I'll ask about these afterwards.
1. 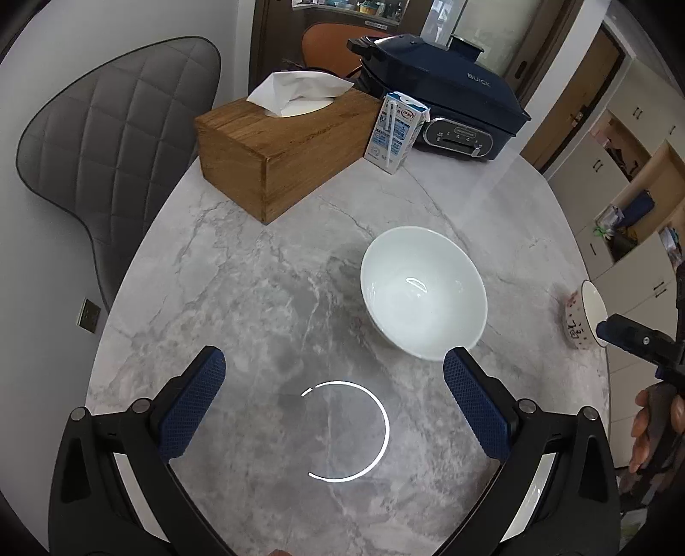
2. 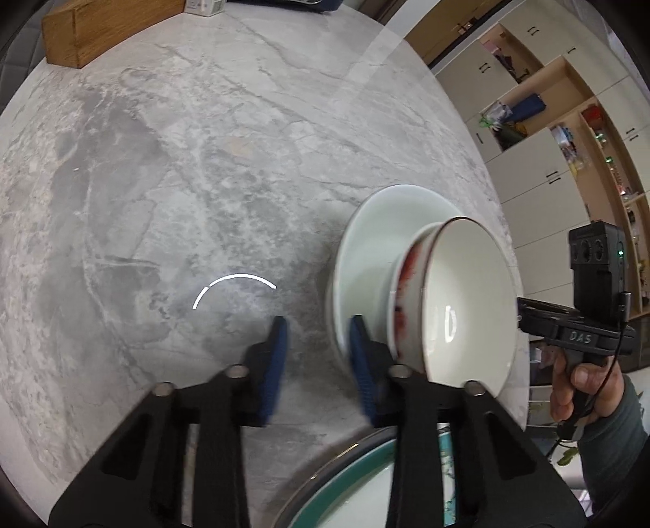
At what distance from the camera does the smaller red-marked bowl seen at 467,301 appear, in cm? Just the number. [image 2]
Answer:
15.8
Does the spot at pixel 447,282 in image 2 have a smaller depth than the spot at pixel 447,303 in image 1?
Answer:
Yes
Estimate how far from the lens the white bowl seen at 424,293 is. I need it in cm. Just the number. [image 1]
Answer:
25.0
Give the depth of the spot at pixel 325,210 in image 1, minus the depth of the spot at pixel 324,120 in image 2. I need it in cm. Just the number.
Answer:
8.2
